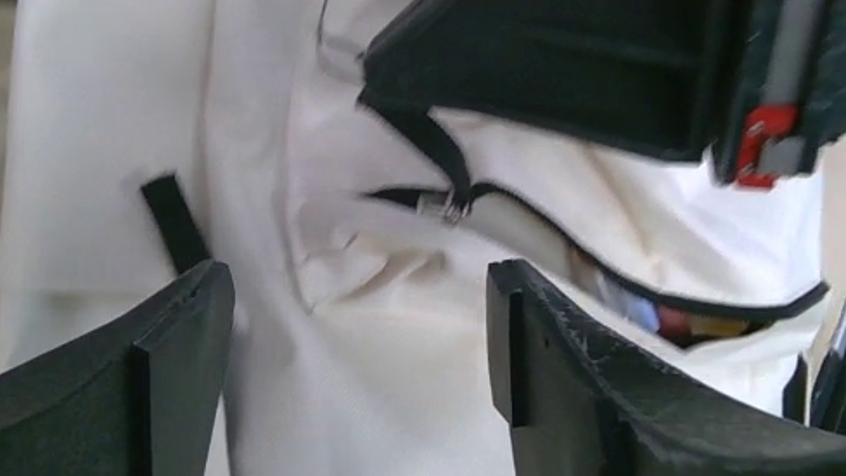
Prompt: Range to the zipper located at [632, 286]?
(A) 53.3 centimetres (B) 5.6 centimetres (C) 25.1 centimetres (D) 11.8 centimetres
Response: C

Prompt: Which side of the fingers is the zipper located at [632, 286] on, and how far over?
(A) right 8.4 centimetres (B) left 8.4 centimetres
Response: A

